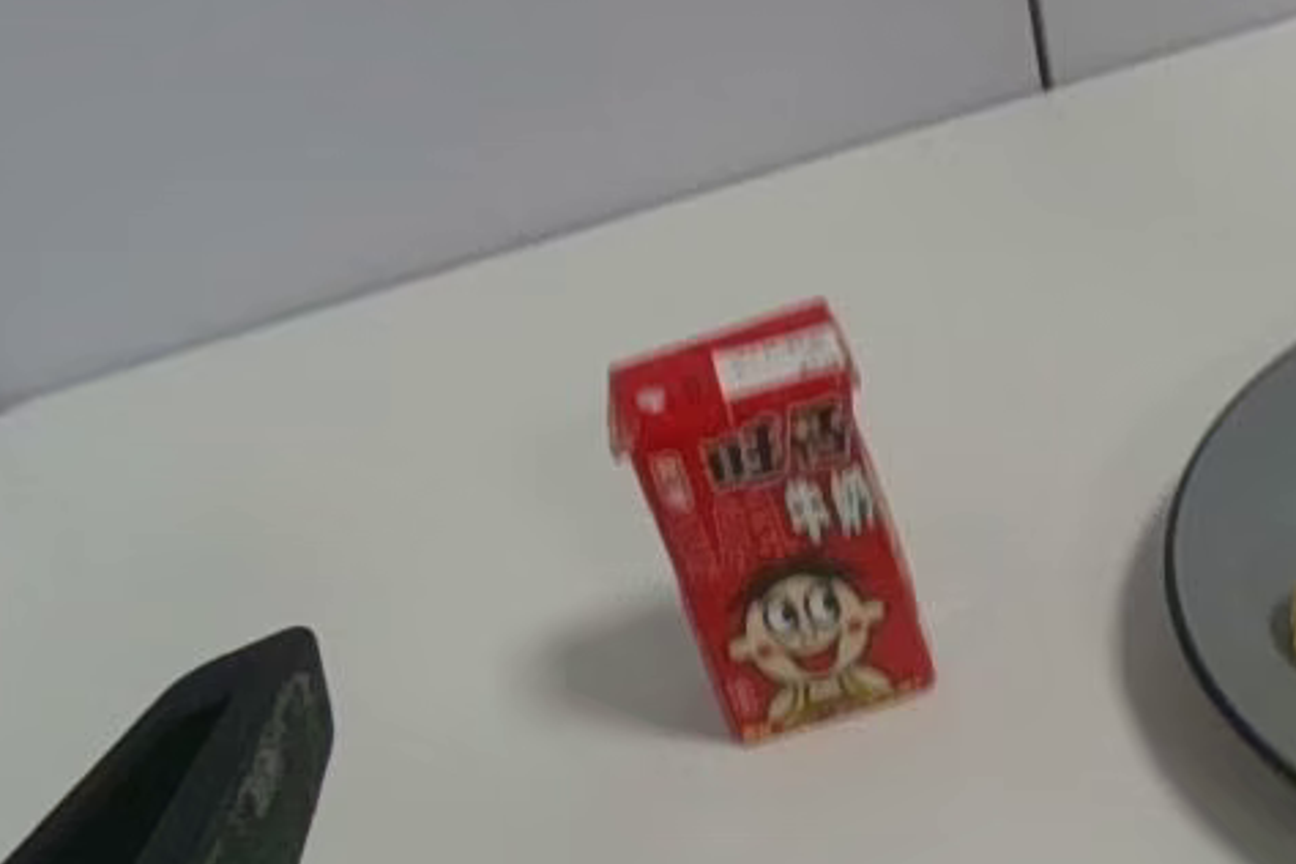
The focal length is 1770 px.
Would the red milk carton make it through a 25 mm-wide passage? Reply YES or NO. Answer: NO.
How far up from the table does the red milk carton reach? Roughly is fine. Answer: Roughly 88 mm.
